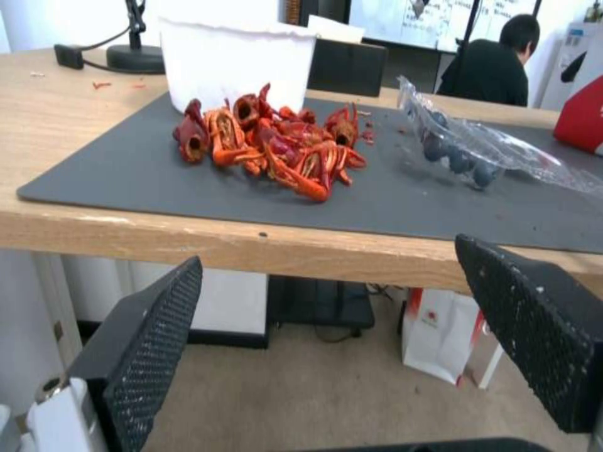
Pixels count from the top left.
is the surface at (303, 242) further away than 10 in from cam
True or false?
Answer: False.
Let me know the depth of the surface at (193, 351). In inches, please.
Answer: Measured from the camera, the surface at (193, 351) is 44.6 in away.
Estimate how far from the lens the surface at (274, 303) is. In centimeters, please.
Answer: The estimated depth of the surface at (274, 303) from the camera is 126.0 cm.
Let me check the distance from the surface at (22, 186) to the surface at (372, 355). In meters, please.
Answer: The distance from the surface at (22, 186) to the surface at (372, 355) is 1.165 m.
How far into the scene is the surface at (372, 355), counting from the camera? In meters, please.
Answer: The surface at (372, 355) appears at a camera distance of 1.200 m.
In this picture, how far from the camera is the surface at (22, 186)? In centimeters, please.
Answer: From the lens, the surface at (22, 186) is about 22.5 cm away.
